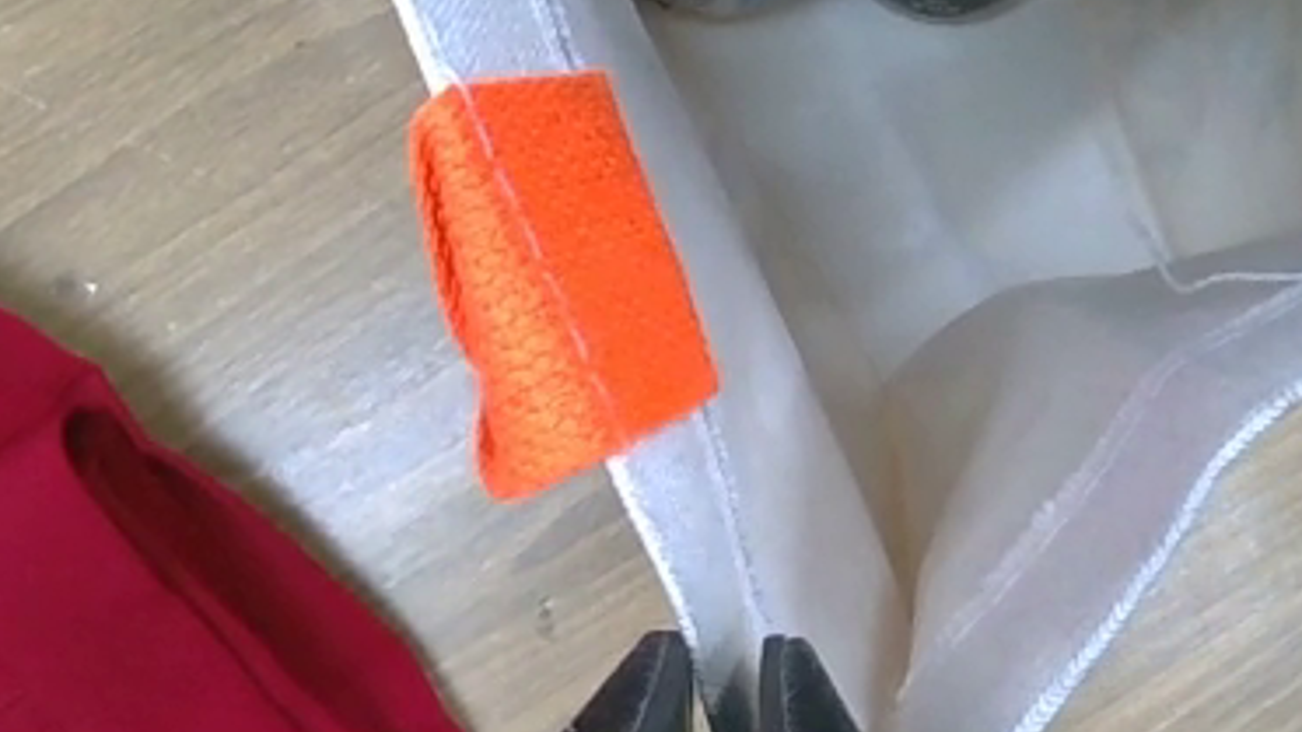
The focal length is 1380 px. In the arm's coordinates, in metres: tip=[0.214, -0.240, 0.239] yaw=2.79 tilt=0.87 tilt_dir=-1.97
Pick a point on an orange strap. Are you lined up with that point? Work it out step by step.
Orange strap: at (568, 302)
Spot straight below the gripper: (723, 665)
Gap right in the image ~ -0.015 m
Gap up in the image ~ 0.037 m
Image right, in the arm's axes = (cos(yaw), sin(yaw)) = (cos(2.79), sin(2.79)) = (-0.939, 0.344)
Image up, in the arm's axes = (-sin(yaw), cos(yaw)) = (-0.344, -0.939)
Move = gap right * image right + gap up * image up = -0.015 * (-0.939, 0.344) + 0.037 * (-0.344, -0.939) = (0.001, -0.040) m
New position = tip + move = (0.214, -0.240) + (0.001, -0.040) = (0.215, -0.280) m
Length of the move = sqrt(0.001**2 + (-0.040)**2) = 0.040 m
Lined up (within 0.02 m)? 0.040 >= 0.02, so no
